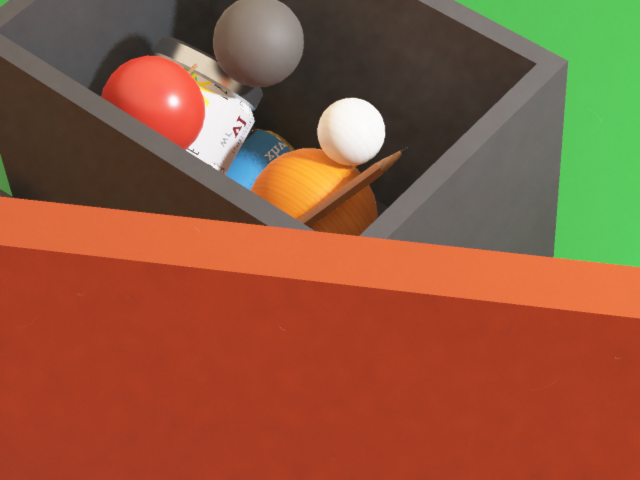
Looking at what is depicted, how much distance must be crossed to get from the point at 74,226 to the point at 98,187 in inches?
20.29

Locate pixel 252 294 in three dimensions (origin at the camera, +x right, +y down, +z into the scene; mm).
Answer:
(-22, 18, 586)

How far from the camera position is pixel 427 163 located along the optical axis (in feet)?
3.934

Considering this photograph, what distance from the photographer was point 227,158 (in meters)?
1.164

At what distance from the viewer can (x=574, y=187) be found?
1277 millimetres

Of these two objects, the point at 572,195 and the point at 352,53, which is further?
the point at 572,195

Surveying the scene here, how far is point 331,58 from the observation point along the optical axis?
1.196m

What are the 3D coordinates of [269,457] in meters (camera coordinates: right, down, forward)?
(-0.019, 0.080, 0.663)

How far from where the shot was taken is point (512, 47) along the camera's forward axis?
105.9 cm

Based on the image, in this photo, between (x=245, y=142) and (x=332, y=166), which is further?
(x=245, y=142)

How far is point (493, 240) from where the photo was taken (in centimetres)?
109.7

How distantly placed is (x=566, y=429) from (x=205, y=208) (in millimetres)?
444

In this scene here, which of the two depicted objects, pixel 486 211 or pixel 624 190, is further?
pixel 624 190

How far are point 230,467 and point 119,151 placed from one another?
1.344 ft

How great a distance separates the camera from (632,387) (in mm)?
587

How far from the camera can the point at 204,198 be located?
1016 millimetres

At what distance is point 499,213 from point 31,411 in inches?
18.60
